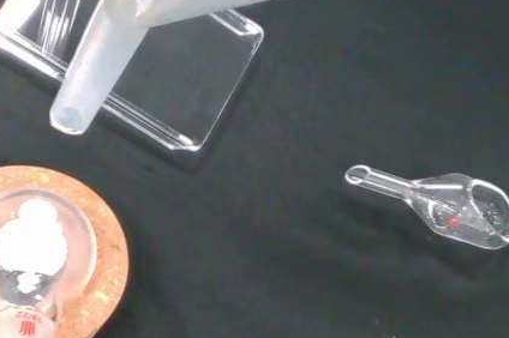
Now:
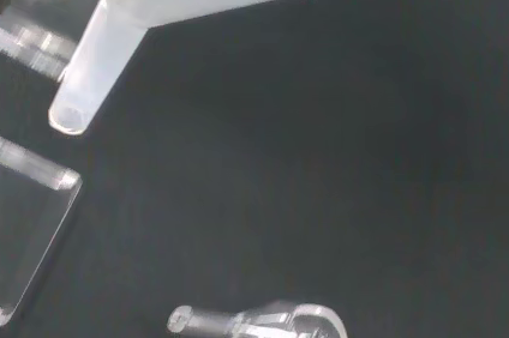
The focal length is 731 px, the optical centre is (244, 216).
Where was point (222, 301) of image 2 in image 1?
[394, 166]
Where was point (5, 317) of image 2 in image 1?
[195, 146]
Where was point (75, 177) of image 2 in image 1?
[257, 29]
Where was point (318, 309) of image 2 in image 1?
[490, 186]
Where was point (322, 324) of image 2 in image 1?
[494, 201]
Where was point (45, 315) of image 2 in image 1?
[230, 153]
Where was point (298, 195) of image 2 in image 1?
[470, 77]
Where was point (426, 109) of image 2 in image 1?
out of view
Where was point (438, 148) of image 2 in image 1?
out of view
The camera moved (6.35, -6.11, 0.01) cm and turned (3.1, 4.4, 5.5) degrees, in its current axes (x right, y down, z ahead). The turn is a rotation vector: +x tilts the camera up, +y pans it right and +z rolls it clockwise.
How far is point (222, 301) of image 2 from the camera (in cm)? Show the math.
Same point in image 1: (394, 166)
Lens distortion: small
With the camera's turn undone = (394, 166) rotated by (-3.1, -4.4, -5.5) degrees = (333, 195)
Disparity in x = 333 - 222 = 111 px
Pixels from centre = 333 - 244 = 89 px
Depth = (focal length * move right - pixels from centre * move ahead) / disparity = (731 * 6.35 - 89 * 0.01) / 111 = (4641.85 - 0.89) / 111 = 4640.96 / 111 = 41.8 cm
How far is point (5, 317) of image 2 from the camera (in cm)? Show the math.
Same point in image 1: (195, 146)
Lens distortion: small
With the camera's turn undone = (195, 146) rotated by (-3.1, -4.4, -5.5) degrees = (134, 193)
Disparity in x = 134 - 5 = 129 px
Pixels from centre = 134 - 244 = -110 px
Depth = (focal length * move right - pixels from centre * move ahead) / disparity = (731 * 6.35 - (-110) * 0.01) / 129 = (4641.85 - (-1.1)) / 129 = 4642.95 / 129 = 36.0 cm
